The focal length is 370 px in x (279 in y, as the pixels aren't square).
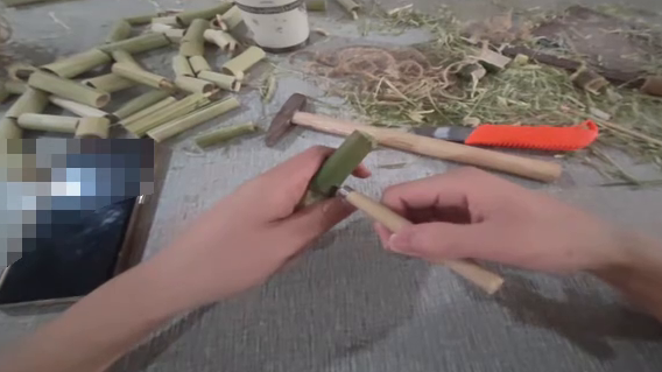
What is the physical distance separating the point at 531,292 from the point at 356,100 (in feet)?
0.847

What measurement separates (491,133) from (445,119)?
4.6cm

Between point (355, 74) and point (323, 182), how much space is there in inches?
8.48

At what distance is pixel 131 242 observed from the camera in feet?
0.979

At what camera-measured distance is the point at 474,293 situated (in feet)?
0.870

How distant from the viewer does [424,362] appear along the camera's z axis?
0.248 metres

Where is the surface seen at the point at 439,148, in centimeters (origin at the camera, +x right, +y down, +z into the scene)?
(9.6, -4.3, 31.3)

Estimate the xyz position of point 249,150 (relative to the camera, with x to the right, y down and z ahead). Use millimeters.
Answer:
(-74, -44, 342)

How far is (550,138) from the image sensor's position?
12.35 inches

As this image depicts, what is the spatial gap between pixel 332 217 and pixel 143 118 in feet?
0.772

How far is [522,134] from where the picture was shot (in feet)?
1.034

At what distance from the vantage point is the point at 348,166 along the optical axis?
233 millimetres

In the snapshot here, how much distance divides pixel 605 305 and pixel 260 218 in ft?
0.800

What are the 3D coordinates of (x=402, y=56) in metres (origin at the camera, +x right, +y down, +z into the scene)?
(0.081, -0.195, 0.386)

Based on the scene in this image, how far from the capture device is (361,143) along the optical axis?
0.742 ft

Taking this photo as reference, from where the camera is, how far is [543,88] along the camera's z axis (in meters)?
0.353

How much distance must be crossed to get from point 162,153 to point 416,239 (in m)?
0.258

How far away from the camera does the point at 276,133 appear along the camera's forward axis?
1.103 feet
